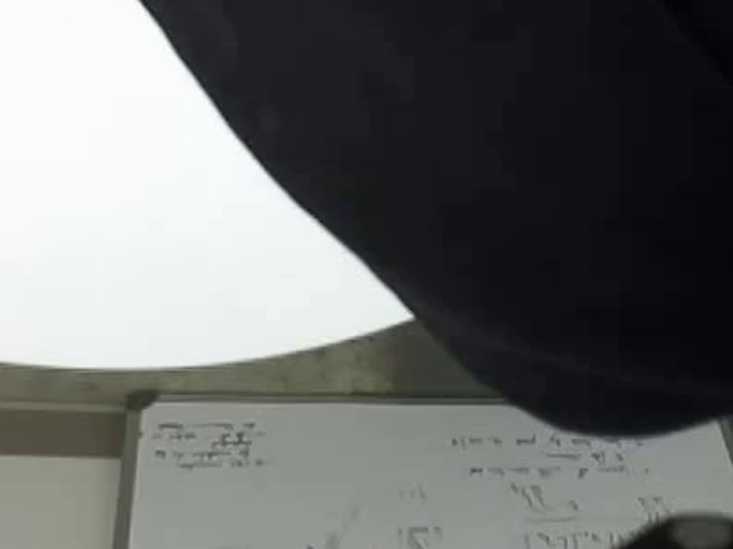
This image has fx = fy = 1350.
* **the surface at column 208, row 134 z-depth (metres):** 0.903
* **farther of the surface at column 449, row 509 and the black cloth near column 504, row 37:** surface at column 449, row 509
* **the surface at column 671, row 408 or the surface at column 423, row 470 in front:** surface at column 671, row 408
